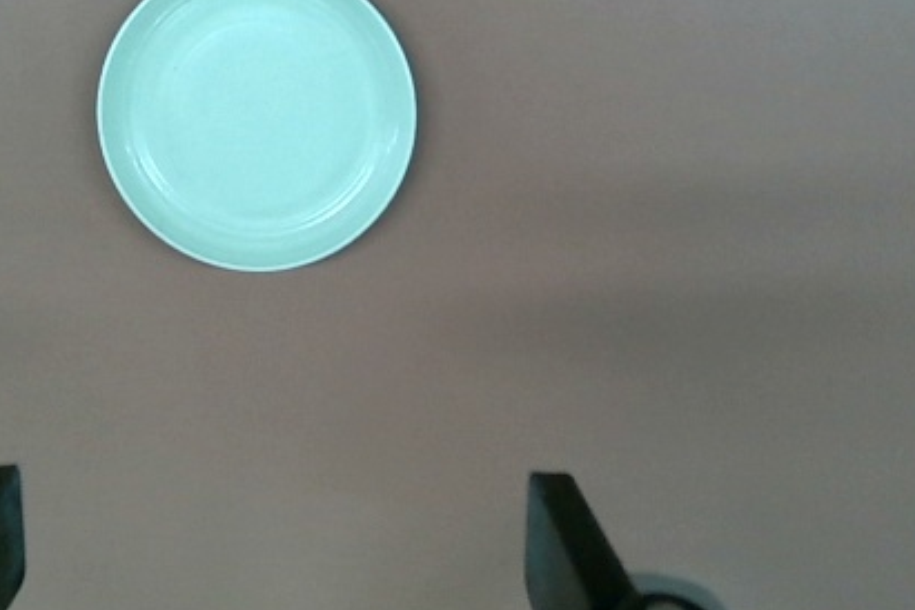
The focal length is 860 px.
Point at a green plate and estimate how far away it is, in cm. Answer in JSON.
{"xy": [254, 110], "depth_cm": 55.9}
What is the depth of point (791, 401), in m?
0.604
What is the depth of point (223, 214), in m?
0.568
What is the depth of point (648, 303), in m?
0.590
